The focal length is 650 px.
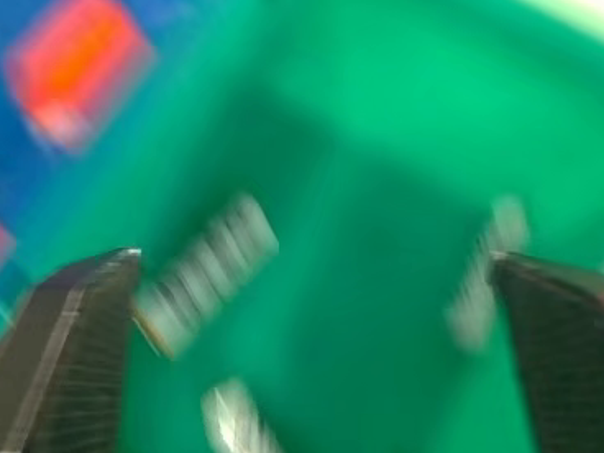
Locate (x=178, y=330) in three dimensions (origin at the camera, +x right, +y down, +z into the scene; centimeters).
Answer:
(-3.6, 3.0, 18.3)

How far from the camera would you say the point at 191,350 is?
183mm

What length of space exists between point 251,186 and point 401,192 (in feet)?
0.156

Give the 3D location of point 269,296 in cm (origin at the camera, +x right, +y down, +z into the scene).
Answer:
(-1.0, 2.1, 19.5)

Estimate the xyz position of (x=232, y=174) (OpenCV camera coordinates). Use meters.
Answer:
(-0.022, -0.016, 0.198)

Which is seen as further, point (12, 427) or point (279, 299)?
point (279, 299)

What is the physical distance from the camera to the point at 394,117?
20.3 cm

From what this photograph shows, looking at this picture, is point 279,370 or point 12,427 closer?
point 12,427

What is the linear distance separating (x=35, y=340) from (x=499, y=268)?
69mm

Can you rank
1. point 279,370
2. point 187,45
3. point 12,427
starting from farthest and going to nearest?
point 279,370 > point 187,45 > point 12,427

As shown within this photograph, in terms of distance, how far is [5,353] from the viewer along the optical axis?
64mm

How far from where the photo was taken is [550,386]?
0.087 m

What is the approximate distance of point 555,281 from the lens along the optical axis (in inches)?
3.38

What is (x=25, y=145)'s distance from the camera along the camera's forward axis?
7.29 inches

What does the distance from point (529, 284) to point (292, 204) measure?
117 millimetres

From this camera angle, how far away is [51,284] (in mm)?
75

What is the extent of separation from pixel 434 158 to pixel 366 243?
0.110ft

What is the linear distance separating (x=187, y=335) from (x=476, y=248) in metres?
0.092

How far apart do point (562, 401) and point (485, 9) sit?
0.122 metres

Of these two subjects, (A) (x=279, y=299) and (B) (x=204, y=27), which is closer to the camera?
(B) (x=204, y=27)

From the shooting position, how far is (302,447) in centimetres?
18.1

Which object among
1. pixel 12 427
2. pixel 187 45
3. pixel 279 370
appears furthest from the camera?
pixel 279 370

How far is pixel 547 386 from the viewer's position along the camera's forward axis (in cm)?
8.8
